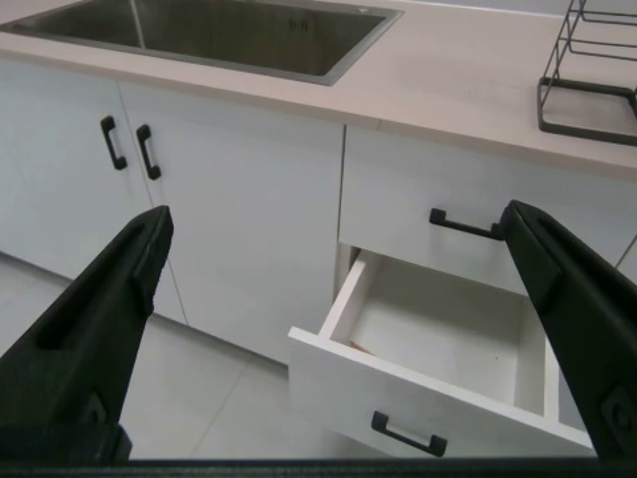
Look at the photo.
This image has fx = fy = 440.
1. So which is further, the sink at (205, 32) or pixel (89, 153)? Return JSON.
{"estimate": "sink at (205, 32)"}
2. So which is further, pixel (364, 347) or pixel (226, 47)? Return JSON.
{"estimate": "pixel (226, 47)"}
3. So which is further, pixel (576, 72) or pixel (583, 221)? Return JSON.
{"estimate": "pixel (576, 72)"}
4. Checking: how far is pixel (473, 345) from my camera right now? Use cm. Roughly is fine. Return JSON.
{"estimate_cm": 77}
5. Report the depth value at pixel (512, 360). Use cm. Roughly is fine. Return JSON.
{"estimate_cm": 74}
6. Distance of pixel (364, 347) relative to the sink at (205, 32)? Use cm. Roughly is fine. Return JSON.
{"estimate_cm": 80}
